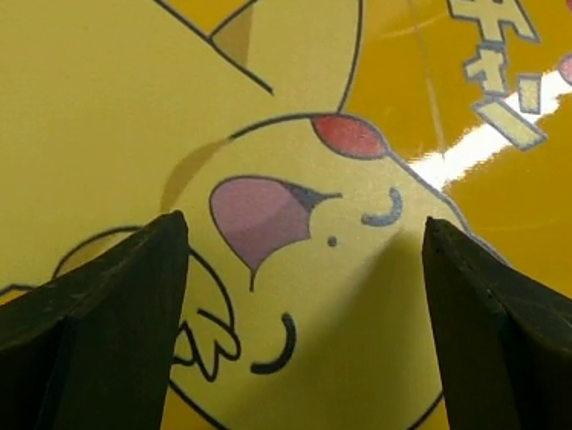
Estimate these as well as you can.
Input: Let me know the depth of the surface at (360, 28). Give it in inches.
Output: The camera is 6.2 inches from the surface at (360, 28).
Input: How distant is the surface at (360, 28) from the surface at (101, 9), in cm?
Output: Roughly 6.7 centimetres.
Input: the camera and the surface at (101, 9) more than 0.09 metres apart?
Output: yep
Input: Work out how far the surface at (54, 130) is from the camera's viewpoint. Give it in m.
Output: About 0.150 metres from the camera.
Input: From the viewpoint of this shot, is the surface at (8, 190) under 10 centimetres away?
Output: nope
